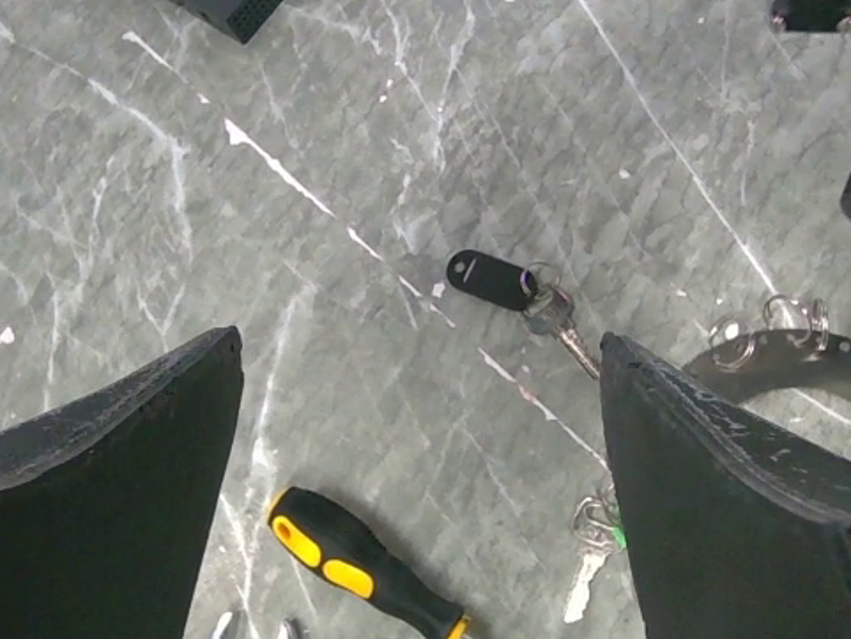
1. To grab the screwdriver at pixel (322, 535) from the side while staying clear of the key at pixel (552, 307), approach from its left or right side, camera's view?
left
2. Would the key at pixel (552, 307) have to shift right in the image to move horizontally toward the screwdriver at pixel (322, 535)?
no
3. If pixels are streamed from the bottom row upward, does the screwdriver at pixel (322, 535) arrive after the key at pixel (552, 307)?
no
